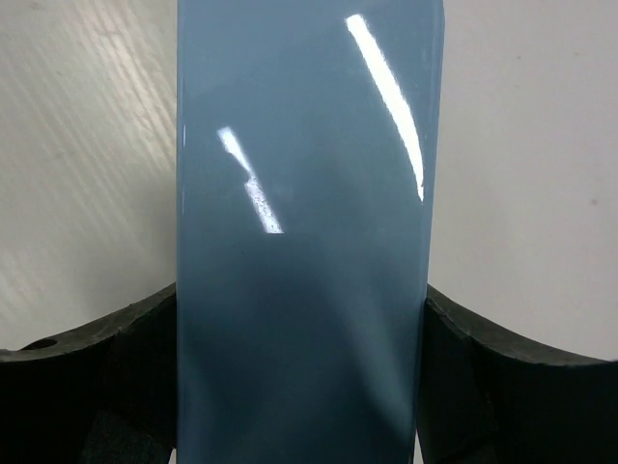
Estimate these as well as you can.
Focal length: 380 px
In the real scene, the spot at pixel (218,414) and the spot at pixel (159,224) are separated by 9.1 centimetres, point to point.
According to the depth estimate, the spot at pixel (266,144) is 10.1 centimetres from the camera.
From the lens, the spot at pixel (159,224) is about 16.6 centimetres away.
